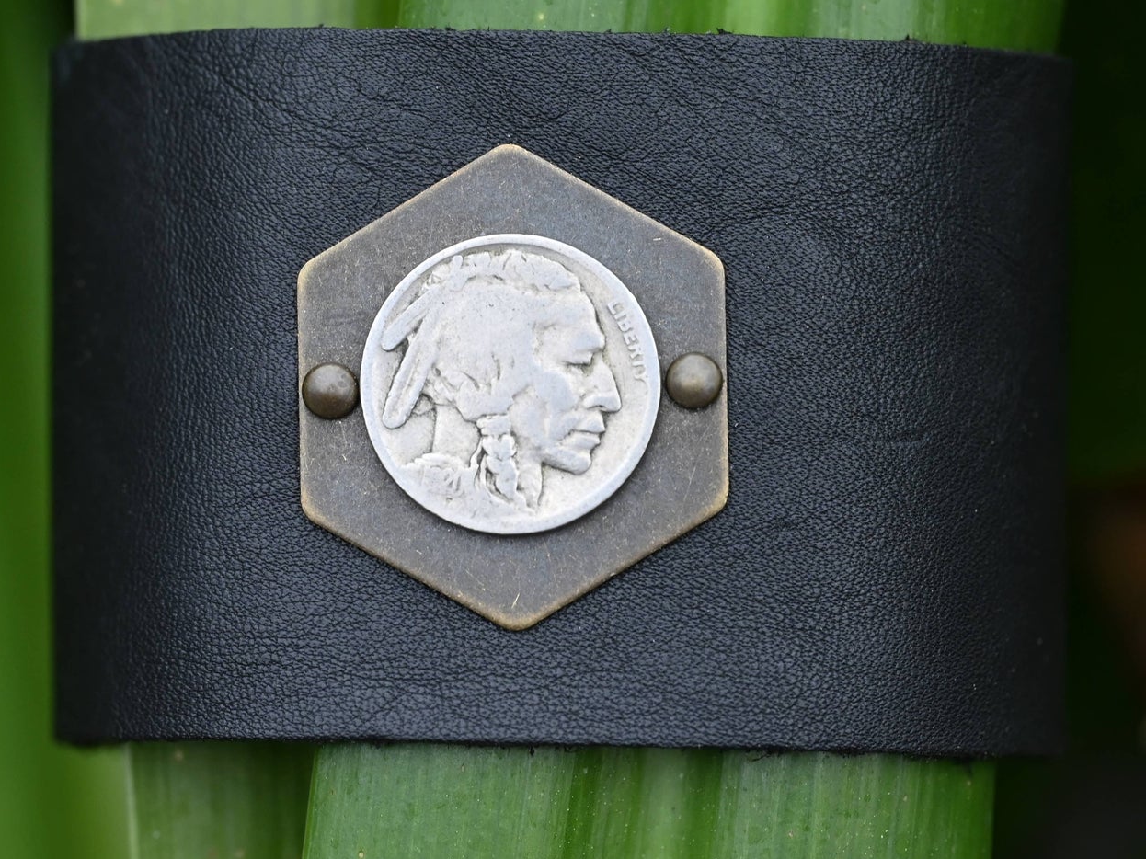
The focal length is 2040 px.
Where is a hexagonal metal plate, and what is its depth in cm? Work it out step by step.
Location: (649, 486)
Edge pixels: (509, 147), (518, 629)
Span in the image = √((518 − 509)² + (629 − 147)²) = 482 px
Actual span ≈ 3.4 cm
Distance from the camera = focal length × actual span ÷ span in the image = 2040 × 3.4 ÷ 482 = 14.4 cm
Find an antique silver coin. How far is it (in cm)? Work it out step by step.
Location: (509, 383)
Edge pixels: (448, 519), (570, 248)
Span in the image = √((570 − 448)² + (519 − 248)²) = 297 px
Actual span ≈ 2.1 cm
Distance from the camera = focal length × actual span ÷ span in the image = 2040 × 2.1 ÷ 297 = 14.4 cm
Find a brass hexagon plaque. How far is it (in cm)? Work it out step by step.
Location: (513, 386)
Edge pixels: (513, 147), (513, 625)
Span in the image = 625 − 147 = 478 px
Actual span ≈ 3.4 cm
Distance from the camera = focal length × actual span ÷ span in the image = 2040 × 3.4 ÷ 478 = 14.5 cm
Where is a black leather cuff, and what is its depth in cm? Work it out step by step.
Location: (819, 387)
Edge pixels: (53, 372), (1059, 411)
Span in the image = √((1059 − 53)² + (411 − 372)²) = 1007 px
Actual span ≈ 7.2 cm
Distance from the camera = focal length × actual span ÷ span in the image = 2040 × 7.2 ÷ 1007 = 14.6 cm
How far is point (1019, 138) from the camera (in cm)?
14.9
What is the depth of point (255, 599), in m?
0.146
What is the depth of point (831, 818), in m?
0.145
